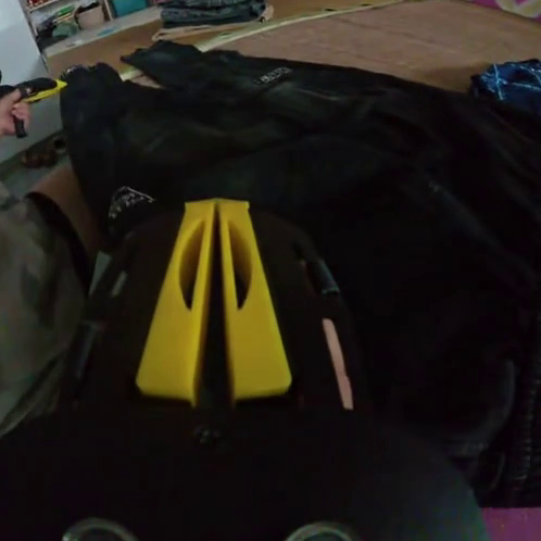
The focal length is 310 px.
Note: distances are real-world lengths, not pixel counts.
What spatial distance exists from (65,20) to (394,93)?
3.284m

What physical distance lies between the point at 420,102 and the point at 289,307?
20.41 inches

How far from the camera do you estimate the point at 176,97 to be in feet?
1.755

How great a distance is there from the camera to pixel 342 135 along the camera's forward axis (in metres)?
0.399

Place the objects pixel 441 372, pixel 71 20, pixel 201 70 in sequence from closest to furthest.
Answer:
pixel 441 372 < pixel 201 70 < pixel 71 20

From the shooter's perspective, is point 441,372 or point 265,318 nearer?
point 265,318

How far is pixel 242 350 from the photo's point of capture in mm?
70

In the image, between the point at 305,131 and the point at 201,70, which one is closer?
the point at 305,131

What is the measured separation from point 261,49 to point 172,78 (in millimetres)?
281

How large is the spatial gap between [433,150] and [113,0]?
3465mm

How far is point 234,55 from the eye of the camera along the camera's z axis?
67.3 cm

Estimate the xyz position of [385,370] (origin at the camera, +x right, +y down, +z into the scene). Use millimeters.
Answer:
(82, 73, 213)

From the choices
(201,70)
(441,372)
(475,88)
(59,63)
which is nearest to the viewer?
(441,372)

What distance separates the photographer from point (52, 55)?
48.32 inches

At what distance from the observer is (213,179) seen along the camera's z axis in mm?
328

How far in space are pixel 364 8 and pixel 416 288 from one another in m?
1.385

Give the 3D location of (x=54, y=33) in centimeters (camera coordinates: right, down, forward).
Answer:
(-194.2, -209.8, 177.8)

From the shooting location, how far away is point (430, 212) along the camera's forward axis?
10.25 inches

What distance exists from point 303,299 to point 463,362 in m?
0.192

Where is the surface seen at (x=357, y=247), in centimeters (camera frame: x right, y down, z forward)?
(7.8, -1.9, 27.2)

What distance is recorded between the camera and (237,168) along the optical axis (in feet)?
1.089

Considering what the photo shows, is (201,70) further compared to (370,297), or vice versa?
(201,70)

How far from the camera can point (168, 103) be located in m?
0.518
